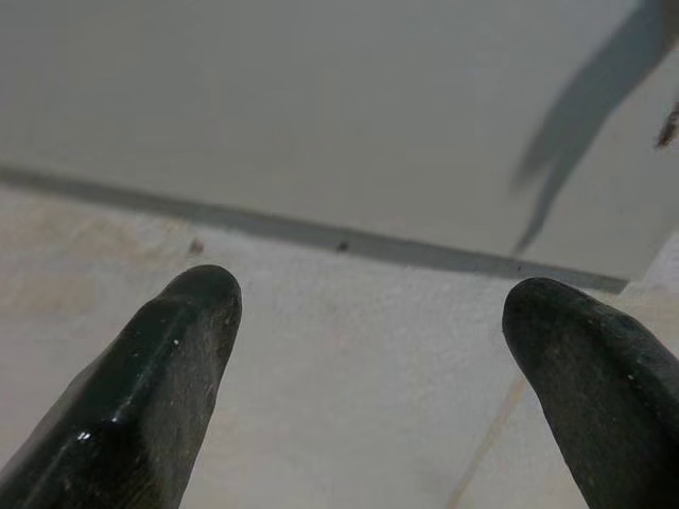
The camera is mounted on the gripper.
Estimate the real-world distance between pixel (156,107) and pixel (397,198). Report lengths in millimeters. 89 millimeters.
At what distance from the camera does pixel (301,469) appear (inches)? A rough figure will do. 10 inches.
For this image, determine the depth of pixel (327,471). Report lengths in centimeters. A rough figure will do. 25 centimeters.
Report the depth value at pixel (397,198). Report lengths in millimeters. 166 millimeters.
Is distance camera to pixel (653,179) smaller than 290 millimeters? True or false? True.
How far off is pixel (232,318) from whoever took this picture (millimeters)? 96 millimeters.
